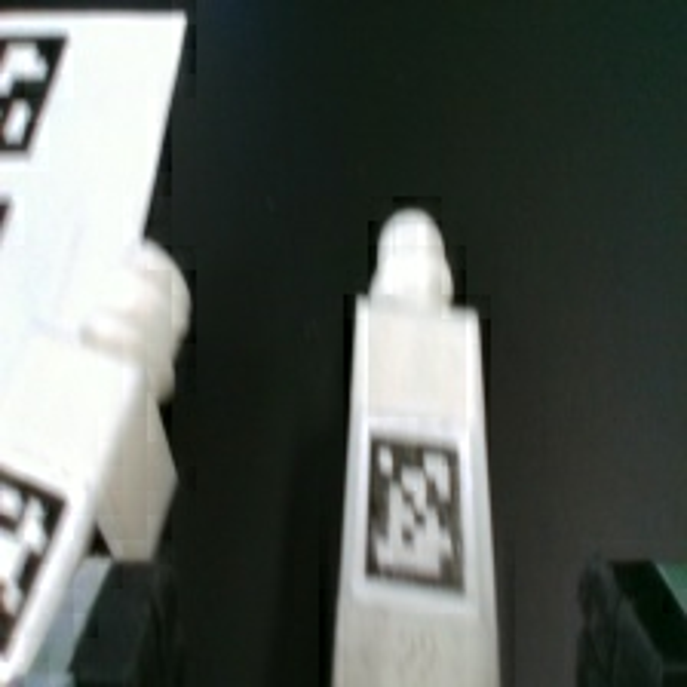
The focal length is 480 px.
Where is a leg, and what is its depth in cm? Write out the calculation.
Pixel: (415, 430)
Edges: (348, 447), (486, 447)
Size in the image = 486 - 348 = 138 px
Actual size ~ 2.9 cm
Depth = focal length * actual size / size in the image = 480 * 2.9 / 138 = 10.1 cm
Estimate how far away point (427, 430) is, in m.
0.105
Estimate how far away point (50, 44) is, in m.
0.205
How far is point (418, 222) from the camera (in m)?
0.139
